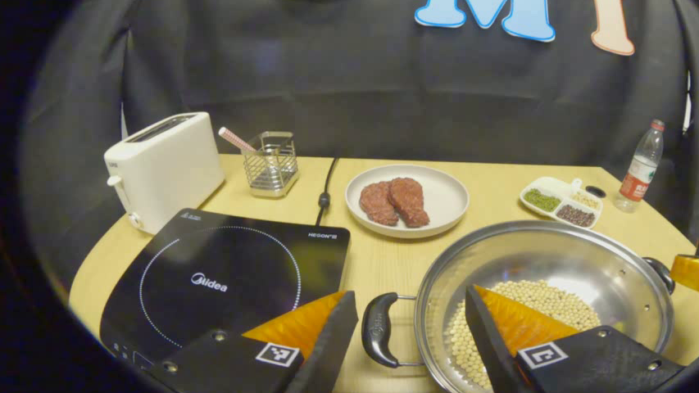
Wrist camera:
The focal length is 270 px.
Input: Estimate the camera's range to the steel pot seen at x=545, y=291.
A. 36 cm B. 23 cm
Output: B. 23 cm
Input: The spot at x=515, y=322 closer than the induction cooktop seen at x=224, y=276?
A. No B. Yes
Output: B. Yes
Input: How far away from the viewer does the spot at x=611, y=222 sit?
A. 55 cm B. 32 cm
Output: B. 32 cm
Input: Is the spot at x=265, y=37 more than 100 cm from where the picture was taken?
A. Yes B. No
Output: B. No
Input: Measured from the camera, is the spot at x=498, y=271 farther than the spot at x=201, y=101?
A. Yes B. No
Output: B. No
